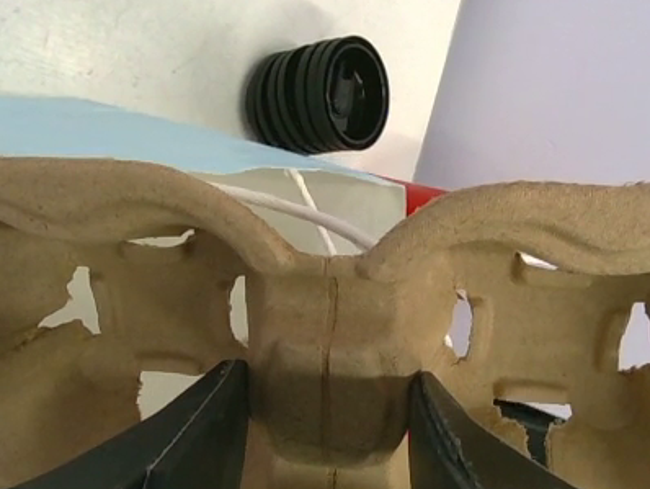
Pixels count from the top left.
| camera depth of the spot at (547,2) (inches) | 31.8 |
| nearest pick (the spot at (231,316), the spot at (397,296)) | spot at (397,296) |
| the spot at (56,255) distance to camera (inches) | 6.7 |
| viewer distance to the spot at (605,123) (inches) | 29.6 |
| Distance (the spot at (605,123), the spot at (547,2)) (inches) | 6.9 |
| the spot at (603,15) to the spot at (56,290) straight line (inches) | 30.4 |
